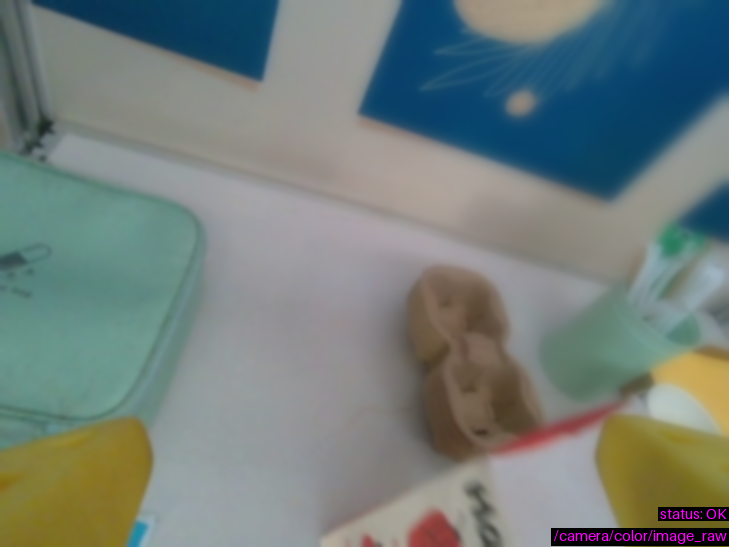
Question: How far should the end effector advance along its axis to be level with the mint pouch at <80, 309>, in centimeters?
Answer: Roughly 22 centimeters

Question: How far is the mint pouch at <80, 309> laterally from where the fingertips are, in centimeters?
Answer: Left 22 centimeters

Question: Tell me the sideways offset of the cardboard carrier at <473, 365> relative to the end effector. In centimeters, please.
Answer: Right 11 centimeters

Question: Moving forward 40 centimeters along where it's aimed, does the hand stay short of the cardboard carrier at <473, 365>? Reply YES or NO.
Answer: NO

